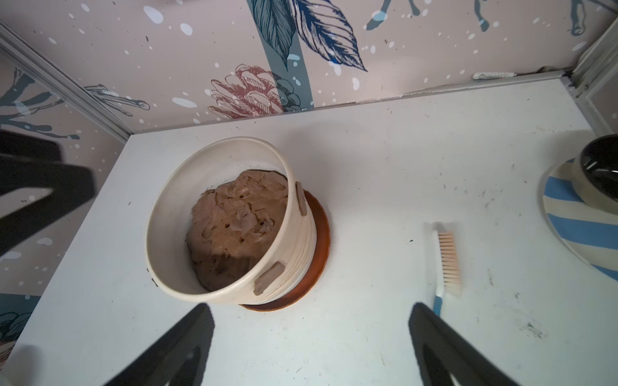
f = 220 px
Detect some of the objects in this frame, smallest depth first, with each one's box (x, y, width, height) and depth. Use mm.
1. white plant pot: [146, 137, 170, 168]; 283 mm
2. white brush: [432, 231, 29, 85]; 306 mm
3. brown saucer: [241, 190, 89, 121]; 352 mm

